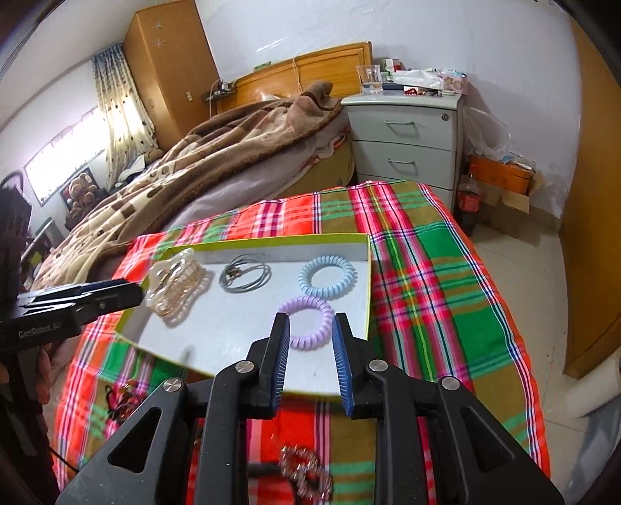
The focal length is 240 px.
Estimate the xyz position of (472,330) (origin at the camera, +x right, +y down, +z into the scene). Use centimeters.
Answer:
(13.5, 5.7, 15.7)

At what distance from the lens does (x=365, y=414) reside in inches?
2.55

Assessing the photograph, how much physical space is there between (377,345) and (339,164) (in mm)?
784

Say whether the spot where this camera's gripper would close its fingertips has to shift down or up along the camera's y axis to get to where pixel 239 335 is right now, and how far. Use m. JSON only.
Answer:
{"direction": "down", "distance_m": 0.033}

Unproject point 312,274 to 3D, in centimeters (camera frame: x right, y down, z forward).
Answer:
(0.4, 1.3, 24.6)

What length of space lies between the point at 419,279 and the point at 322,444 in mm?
164

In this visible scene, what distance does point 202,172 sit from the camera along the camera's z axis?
0.60 meters

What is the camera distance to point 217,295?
0.26 metres

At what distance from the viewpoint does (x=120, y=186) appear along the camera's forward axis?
1633 millimetres

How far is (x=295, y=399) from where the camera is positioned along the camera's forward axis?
0.16 meters

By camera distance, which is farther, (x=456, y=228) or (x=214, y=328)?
(x=456, y=228)

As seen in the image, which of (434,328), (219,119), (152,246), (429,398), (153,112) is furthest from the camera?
(153,112)

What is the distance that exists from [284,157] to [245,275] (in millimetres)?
503

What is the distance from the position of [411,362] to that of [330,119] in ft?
2.57

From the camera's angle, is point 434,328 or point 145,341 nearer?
point 434,328

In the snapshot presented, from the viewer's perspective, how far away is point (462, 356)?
5.75 inches

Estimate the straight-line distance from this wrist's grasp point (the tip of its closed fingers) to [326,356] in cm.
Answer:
6.4

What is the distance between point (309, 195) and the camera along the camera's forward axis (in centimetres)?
35.2

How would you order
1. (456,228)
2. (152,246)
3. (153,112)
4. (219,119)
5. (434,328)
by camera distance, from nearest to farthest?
(434,328) → (456,228) → (152,246) → (219,119) → (153,112)

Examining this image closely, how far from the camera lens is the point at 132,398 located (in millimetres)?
170

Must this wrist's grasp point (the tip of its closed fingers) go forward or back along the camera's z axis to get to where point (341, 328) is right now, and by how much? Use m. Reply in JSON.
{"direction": "back", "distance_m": 0.028}

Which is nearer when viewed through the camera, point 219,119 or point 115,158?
point 219,119

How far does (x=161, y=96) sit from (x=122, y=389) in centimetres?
212.9

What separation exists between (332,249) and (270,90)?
1.54m

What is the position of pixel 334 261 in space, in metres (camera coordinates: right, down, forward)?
(0.026, 0.000, 0.244)

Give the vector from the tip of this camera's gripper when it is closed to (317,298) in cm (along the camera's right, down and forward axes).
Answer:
(0.7, -0.3, 8.3)

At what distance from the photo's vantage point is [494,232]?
84.2cm
